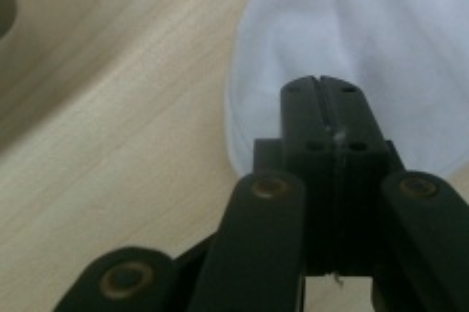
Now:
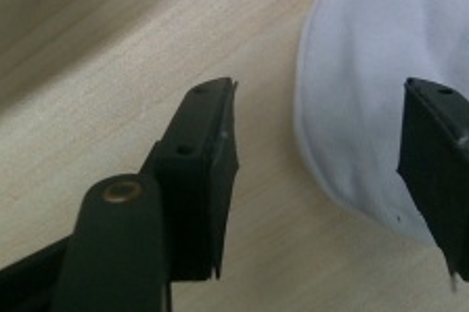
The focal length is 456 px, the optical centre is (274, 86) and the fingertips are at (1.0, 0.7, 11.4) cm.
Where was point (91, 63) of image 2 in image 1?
[54, 121]
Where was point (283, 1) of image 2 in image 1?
[217, 50]
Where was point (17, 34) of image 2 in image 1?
out of view
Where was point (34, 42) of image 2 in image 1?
[3, 107]
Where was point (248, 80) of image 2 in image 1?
[192, 122]
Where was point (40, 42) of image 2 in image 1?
[8, 107]
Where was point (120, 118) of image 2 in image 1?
[84, 165]
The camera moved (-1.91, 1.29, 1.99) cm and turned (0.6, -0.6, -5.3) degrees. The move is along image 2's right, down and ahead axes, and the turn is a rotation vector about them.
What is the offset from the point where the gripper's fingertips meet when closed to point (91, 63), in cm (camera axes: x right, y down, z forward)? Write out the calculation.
Match in image 1: (54, 121)
Lens distortion: small
With the camera's turn undone = (54, 121) rotated by (-0.6, 0.6, 5.3) degrees = (57, 105)
Disparity in y = 105 − 63 = 42 px
Pixels from centre = 105 − 86 = 19 px
Depth = (focal length × move down − pixels from centre × move ahead) / disparity = (456 × 1.29 − 19 × 1.99) / 42 = (588.24 − 37.81) / 42 = 550.43 / 42 = 13.1 cm
Right of the camera = (x − centre x) × depth / focal length = (91 − 274) × 13.1 / 456 = -5.3 cm
Down from the camera = (y − centre y) × depth / focal length = (63 − 86) × 13.1 / 456 = -0.7 cm
From the fingertips = (right, down, depth) − fingertips = (-5.3, -0.7, 13.1) − (1.0, 0.7, 11.4) = (-6.3, -1.4, 1.7) cm
If I closed now, would that point be between the fingertips? no
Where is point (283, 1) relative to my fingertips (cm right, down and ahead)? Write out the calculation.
Match in image 1: (217, 50)
Lens distortion: small
With the camera's turn undone = (217, 50) rotated by (-0.6, 0.6, 5.3) degrees = (225, 50)
Disparity in x = 225 − 283 = -58 px
Pixels from centre = 225 − 274 = -49 px
Depth = (focal length × move right − pixels from centre × move ahead) / disparity = (456 × (-1.91) − (-49) × 1.99) / (-58) = (-870.96 − (-97.51)) / (-58) = -773.45 / (-58) = 13.3 cm
Right of the camera = (x − centre x) × depth / focal length = (283 − 274) × 13.3 / 456 = 0.3 cm
Down from the camera = (y − centre y) × depth / focal length = (1 − 86) × 13.3 / 456 = -2.5 cm
From the fingertips = (right, down, depth) − fingertips = (0.3, -2.5, 13.3) − (1.0, 0.7, 11.4) = (-0.7, -3.2, 1.9) cm
If I closed now, would that point be between the fingertips? no
